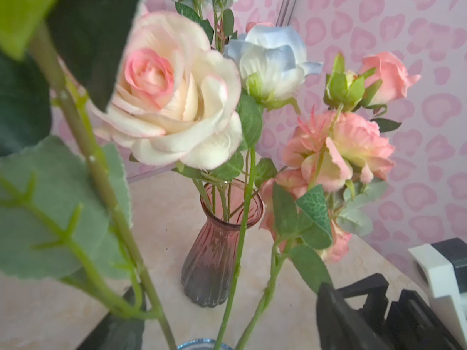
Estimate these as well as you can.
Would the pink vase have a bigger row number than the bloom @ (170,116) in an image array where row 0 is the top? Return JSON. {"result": "yes"}
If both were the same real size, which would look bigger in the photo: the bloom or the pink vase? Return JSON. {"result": "the bloom"}
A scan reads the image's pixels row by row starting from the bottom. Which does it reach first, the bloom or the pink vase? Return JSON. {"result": "the pink vase"}
